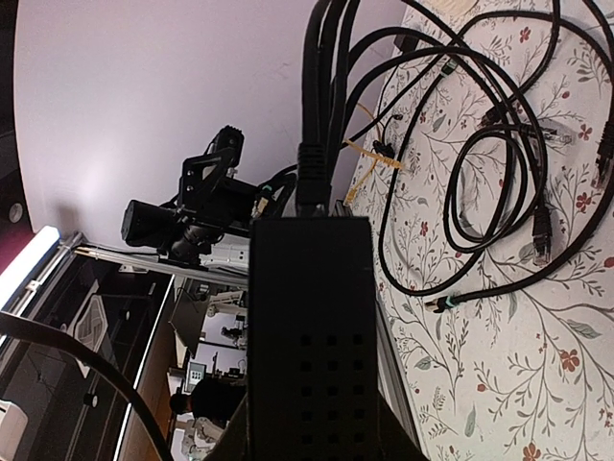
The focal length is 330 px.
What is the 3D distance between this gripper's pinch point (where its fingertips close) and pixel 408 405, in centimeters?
29.8

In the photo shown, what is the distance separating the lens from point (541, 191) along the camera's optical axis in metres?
0.200

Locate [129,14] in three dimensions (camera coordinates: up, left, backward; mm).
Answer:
(463, 386, -529)

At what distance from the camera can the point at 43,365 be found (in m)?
2.984

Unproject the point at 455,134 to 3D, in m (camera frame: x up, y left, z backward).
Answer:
(0.108, -0.169, -0.341)

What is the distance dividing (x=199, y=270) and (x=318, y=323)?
2.882 ft

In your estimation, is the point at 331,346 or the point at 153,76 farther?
the point at 153,76

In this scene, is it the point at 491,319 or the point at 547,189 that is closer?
the point at 547,189

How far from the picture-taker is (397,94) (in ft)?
1.743

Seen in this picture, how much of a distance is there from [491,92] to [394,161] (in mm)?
225

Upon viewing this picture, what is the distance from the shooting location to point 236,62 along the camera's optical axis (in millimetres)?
619

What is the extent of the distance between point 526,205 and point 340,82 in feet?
0.652

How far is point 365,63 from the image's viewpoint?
2.093 ft

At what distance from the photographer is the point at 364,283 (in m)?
0.066

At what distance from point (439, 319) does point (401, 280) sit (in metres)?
0.106

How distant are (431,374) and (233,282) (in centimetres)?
66.8

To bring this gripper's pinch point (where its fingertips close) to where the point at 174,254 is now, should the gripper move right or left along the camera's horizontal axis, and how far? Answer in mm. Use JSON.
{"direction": "left", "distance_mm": 192}

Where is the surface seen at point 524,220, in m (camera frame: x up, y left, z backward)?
(0.007, -0.170, -0.219)

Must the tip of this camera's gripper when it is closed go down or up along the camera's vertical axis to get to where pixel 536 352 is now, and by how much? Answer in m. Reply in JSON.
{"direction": "down", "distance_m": 0.036}

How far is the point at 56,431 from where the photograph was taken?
104.17 inches

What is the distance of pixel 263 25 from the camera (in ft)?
1.893

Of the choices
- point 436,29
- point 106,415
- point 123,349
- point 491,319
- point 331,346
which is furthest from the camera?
point 123,349

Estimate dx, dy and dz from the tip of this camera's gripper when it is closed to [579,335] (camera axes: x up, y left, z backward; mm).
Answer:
(-15, -170, -56)

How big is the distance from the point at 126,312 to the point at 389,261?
5654 mm

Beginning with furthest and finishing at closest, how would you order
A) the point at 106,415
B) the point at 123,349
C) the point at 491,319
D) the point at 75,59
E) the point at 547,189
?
1. the point at 123,349
2. the point at 106,415
3. the point at 75,59
4. the point at 491,319
5. the point at 547,189

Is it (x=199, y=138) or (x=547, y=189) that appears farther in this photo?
(x=199, y=138)

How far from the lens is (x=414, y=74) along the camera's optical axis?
0.468 meters
